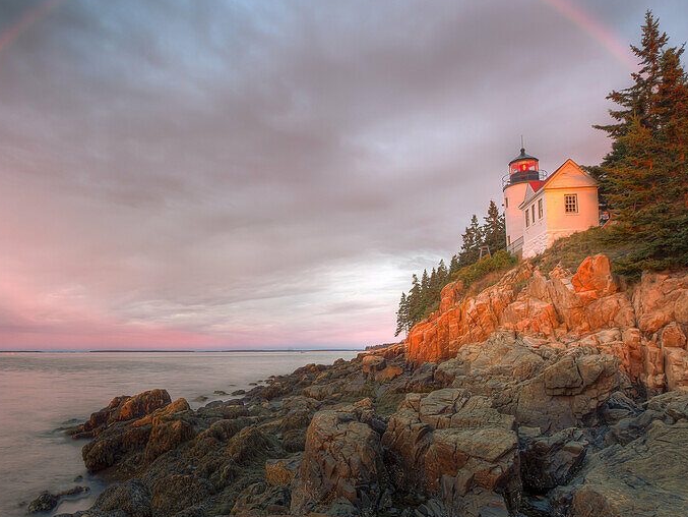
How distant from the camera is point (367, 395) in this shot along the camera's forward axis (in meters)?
28.0

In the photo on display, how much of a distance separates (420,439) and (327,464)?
10.4 feet

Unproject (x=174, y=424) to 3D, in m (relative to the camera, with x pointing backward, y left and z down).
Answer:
(-16.33, 7.66, 7.43)

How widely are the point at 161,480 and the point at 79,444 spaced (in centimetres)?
1242

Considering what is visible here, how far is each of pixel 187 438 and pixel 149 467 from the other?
2081 millimetres

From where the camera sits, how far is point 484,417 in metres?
13.6

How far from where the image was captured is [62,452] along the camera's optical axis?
18.0 meters

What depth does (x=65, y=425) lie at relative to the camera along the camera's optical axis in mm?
23518

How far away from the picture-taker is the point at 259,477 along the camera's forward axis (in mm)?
12801

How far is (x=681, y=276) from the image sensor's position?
886 inches

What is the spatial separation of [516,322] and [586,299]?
4.44 metres

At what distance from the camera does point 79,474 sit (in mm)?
15078

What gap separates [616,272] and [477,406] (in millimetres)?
15681

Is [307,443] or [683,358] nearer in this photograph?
[307,443]

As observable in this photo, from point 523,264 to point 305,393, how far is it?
20.3 meters

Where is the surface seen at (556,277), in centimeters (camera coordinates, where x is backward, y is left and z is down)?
(-2843, -1270, 138)

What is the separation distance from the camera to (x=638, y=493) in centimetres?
1031

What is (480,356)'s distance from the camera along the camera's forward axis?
87.5 feet

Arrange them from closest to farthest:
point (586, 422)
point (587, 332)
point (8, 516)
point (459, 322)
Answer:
point (8, 516) → point (586, 422) → point (587, 332) → point (459, 322)

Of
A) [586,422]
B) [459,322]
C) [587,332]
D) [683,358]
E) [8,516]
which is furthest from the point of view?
[459,322]

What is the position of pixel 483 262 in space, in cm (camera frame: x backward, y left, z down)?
(-4194, -1245, 60)

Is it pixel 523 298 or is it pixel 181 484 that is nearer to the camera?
pixel 181 484

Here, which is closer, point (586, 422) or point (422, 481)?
point (422, 481)
